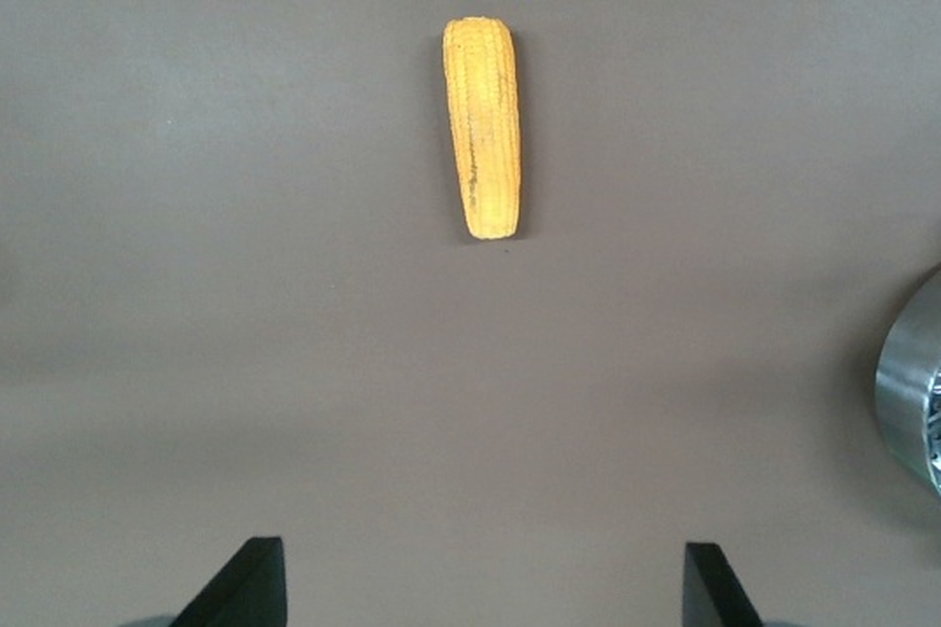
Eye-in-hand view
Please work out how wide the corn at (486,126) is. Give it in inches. Approximately 1.9 inches
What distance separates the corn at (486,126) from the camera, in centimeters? Approximately 47.0 centimeters
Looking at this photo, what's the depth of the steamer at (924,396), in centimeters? Approximately 48.0 centimeters
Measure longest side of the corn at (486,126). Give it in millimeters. Approximately 153 millimeters
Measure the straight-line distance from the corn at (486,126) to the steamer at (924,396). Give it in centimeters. Approximately 36.4 centimeters
